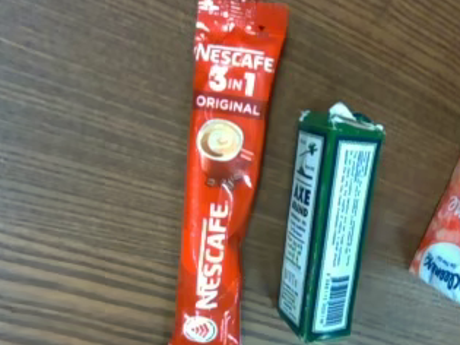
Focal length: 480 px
| the green box long side | 3.9 inches. |
| the green box grasp width | 1.4 inches. |
| depth to the green box | 7.2 inches. |
| point-to-point distance the green box at (342,138)–the barcode at (339,284) | 2.5 inches. |
